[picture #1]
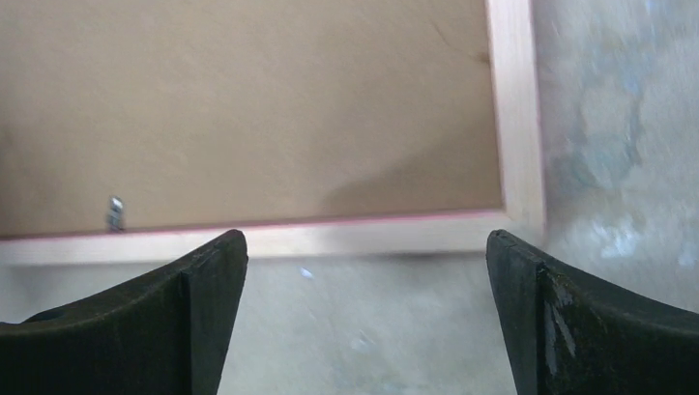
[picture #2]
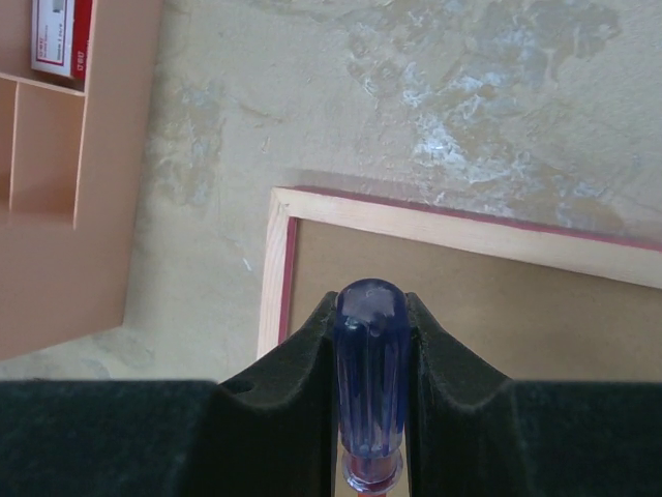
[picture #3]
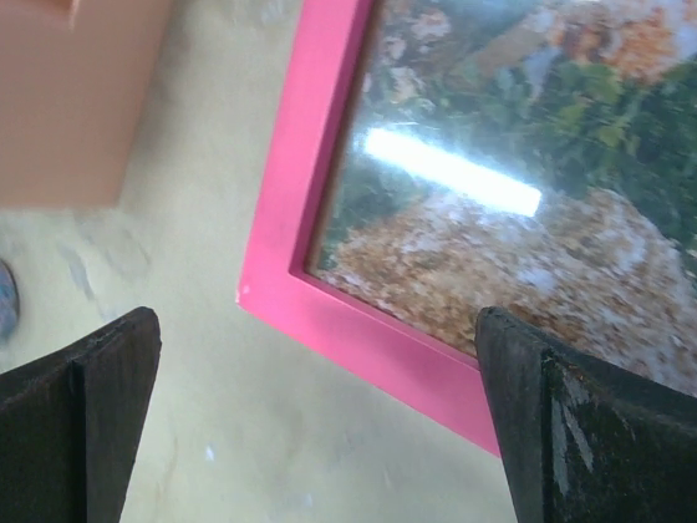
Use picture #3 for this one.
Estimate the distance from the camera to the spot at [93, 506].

10.4 cm

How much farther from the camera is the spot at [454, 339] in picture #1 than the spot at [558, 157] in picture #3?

4.3 cm

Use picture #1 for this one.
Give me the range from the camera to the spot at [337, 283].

20.0 cm

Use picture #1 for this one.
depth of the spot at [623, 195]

15.3 cm

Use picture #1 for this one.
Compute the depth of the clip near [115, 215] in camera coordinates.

23.7 cm

